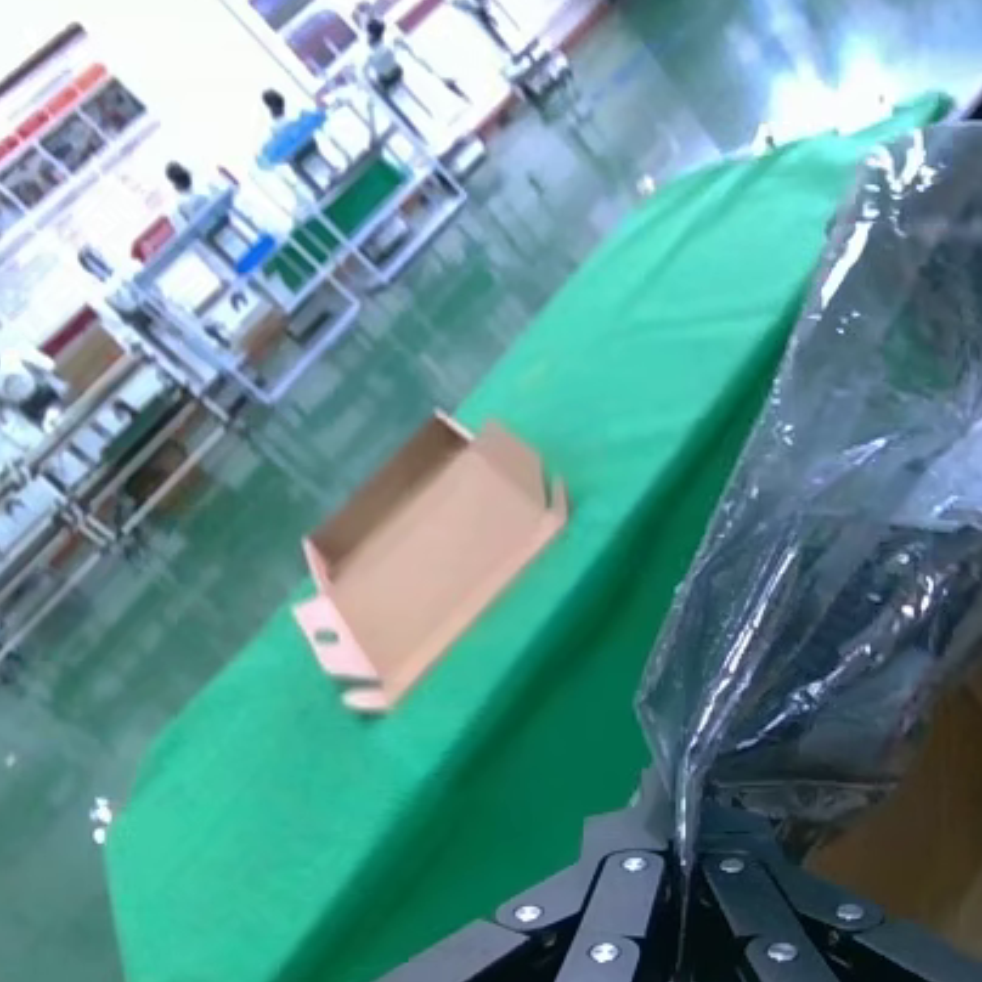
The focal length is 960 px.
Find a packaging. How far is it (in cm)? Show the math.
Position in the image: (424, 548)
Opposite edges: (318, 657), (518, 442)
Span in pixels = sqrt((518 - 318)^2 + (657 - 442)^2) = 294 px
Physical span ≈ 29.4 cm
Depth = focal length * physical span / span in pixels = 960 * 29.4 / 294 = 96.0 cm
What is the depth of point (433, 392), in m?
4.511
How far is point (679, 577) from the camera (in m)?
0.856
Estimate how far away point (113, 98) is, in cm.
664.5
